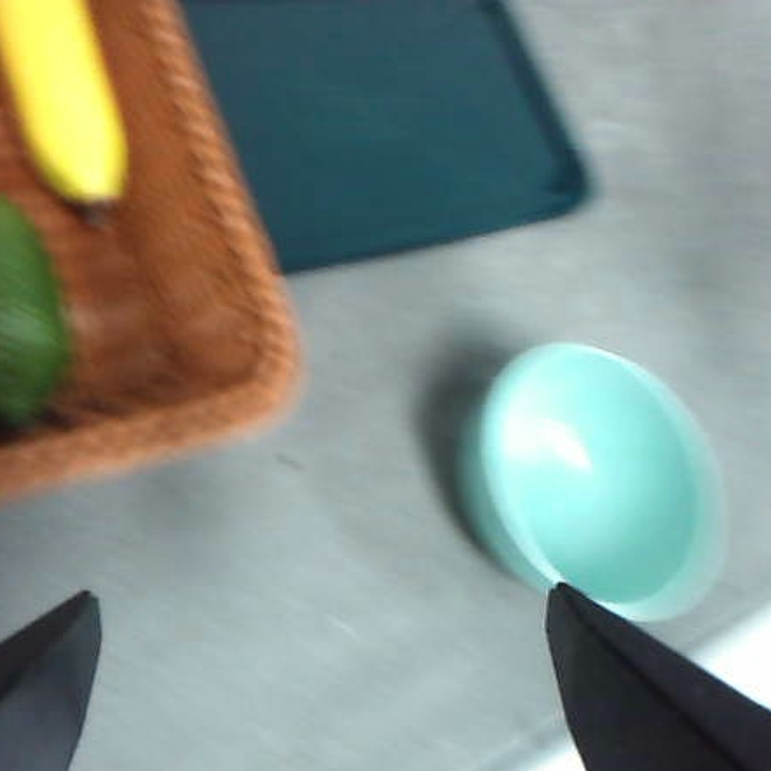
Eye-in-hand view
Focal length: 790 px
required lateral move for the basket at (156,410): left
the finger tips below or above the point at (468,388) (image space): below
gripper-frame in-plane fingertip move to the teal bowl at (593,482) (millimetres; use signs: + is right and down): [136, 102]
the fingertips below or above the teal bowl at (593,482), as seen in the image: below
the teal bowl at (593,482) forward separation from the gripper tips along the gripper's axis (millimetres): 266
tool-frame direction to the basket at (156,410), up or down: down
